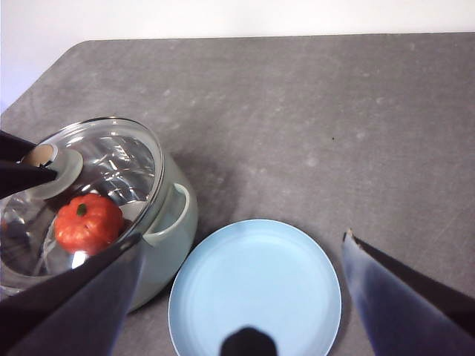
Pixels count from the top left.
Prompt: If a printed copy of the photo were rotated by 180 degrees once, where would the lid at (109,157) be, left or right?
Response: right

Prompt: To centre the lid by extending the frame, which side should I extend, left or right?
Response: left

